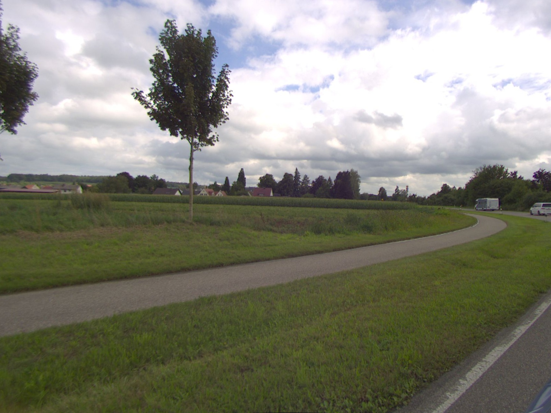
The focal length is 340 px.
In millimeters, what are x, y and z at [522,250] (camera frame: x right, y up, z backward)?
(8585, -1468, -11496)

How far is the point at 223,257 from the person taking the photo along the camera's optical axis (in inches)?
366

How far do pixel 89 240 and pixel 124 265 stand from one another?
2.55 m

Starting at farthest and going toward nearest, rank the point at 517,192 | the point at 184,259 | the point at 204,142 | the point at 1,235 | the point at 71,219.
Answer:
the point at 517,192 → the point at 204,142 → the point at 71,219 → the point at 1,235 → the point at 184,259

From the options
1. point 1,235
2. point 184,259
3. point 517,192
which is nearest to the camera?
point 184,259

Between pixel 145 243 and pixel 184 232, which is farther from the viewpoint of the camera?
pixel 184 232

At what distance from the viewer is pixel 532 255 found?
985 cm

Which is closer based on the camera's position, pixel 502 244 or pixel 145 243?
pixel 145 243

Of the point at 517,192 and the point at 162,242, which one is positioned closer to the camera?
the point at 162,242

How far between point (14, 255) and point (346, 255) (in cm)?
841

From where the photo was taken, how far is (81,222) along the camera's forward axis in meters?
11.2

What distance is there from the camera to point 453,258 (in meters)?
9.99

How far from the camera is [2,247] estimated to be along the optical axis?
8.27m

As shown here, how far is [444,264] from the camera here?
8869mm

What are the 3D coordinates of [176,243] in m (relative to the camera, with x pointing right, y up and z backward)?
(-2.86, -1.03, -10.07)

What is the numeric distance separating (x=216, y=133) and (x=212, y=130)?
868mm

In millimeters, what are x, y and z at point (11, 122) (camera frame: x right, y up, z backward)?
(-9861, 3020, -13255)

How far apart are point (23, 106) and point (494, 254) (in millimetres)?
18489

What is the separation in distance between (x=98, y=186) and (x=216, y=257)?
7968 mm

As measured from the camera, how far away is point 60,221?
11087 mm

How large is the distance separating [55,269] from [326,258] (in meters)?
6.57

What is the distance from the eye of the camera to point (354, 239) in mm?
13933

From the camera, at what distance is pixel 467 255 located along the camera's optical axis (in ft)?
34.0
